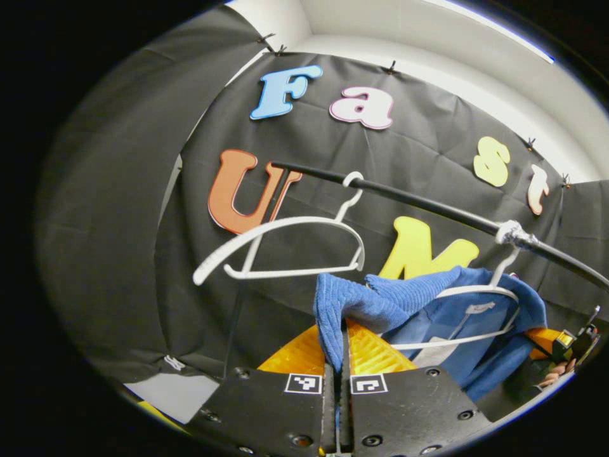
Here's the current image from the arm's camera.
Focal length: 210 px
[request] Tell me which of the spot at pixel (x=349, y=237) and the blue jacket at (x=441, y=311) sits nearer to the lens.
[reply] The blue jacket at (x=441, y=311) is closer.
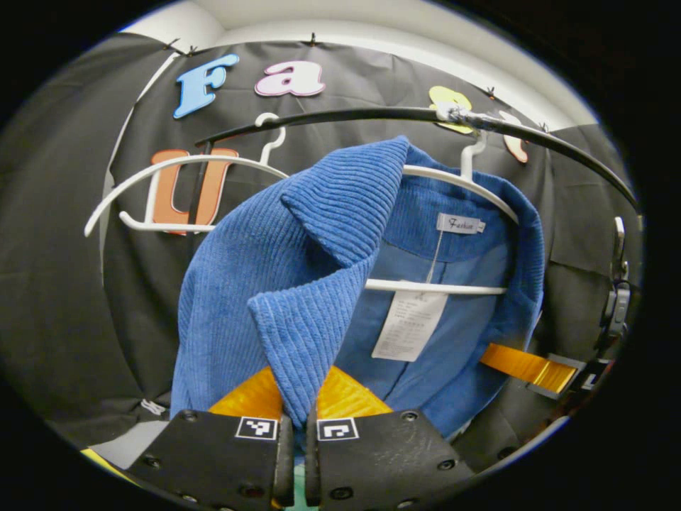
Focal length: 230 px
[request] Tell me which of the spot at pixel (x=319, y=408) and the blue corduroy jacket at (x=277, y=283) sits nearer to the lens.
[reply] The spot at pixel (x=319, y=408) is closer.
